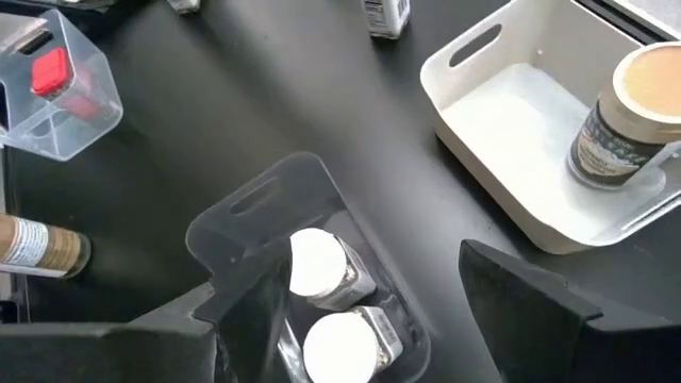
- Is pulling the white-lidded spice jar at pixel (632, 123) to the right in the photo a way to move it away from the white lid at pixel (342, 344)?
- Yes.
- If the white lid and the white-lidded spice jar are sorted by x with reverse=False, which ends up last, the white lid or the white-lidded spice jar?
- The white-lidded spice jar.
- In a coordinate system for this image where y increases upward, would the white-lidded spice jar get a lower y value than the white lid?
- No.
